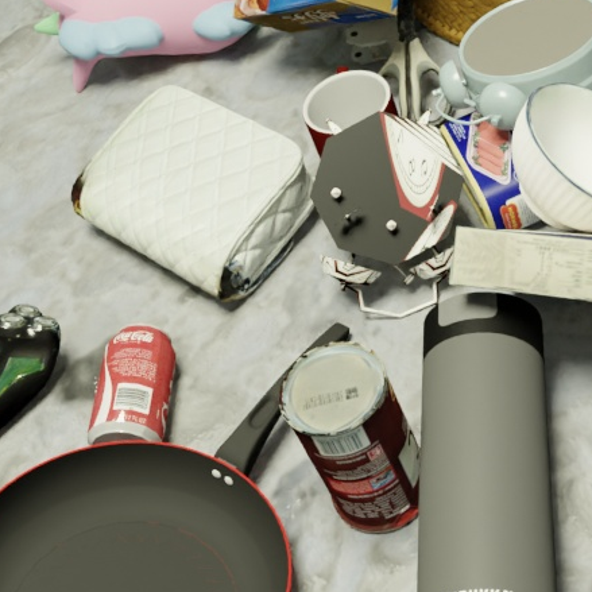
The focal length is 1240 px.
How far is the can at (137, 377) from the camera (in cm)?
91.0
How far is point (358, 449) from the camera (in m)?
0.757
